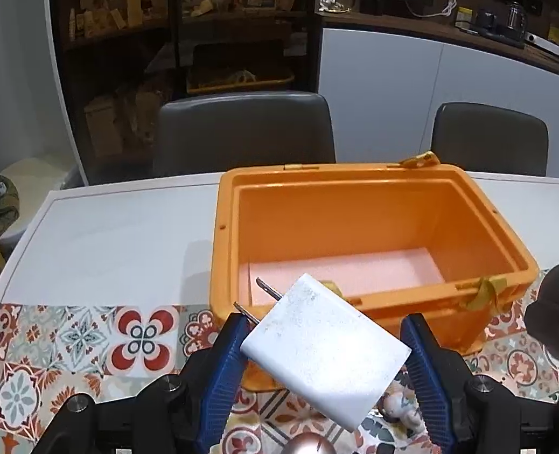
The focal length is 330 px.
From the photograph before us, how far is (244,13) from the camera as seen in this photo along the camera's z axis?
0.87m

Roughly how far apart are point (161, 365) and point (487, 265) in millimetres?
380

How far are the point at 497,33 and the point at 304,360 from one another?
152.1 cm

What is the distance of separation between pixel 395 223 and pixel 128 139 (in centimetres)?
108.0

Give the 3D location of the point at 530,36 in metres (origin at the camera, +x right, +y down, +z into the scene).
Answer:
(1.098, -0.899, 0.993)

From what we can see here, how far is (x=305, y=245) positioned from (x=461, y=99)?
0.92 m

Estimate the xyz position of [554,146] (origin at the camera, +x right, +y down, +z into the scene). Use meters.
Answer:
(1.246, -0.390, 1.099)

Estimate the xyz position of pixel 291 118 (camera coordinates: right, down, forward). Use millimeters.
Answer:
(20, -222, 654)

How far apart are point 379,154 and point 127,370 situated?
99.7 cm

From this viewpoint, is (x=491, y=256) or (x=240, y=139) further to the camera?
(x=240, y=139)

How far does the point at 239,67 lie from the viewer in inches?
44.62

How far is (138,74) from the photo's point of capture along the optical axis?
3.865ft

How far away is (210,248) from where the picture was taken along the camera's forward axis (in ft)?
1.56

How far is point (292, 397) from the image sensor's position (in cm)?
31.0

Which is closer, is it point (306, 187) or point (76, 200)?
point (306, 187)

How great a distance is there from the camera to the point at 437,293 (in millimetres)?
228

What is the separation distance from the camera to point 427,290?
0.759 ft

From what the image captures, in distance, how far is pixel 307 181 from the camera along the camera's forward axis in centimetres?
36.3

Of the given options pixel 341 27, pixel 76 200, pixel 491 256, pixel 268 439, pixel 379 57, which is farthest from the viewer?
pixel 379 57

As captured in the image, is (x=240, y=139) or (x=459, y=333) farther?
(x=240, y=139)

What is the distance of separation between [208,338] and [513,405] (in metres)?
0.35

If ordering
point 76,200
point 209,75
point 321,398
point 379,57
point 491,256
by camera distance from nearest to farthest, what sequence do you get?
point 321,398
point 491,256
point 76,200
point 379,57
point 209,75

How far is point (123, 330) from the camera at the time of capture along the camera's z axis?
1.213ft
